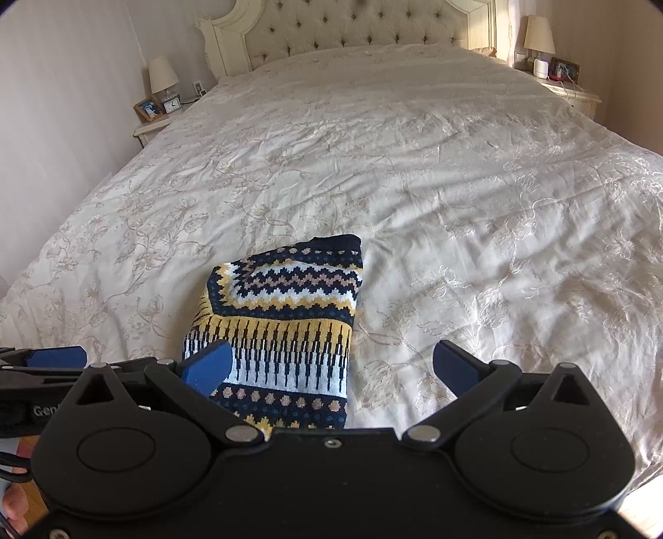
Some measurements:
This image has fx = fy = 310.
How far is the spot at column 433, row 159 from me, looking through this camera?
Approx. 58.8 cm.

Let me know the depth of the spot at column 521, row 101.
Approx. 75.6 cm.

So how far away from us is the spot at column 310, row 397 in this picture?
Approx. 29.7 cm.

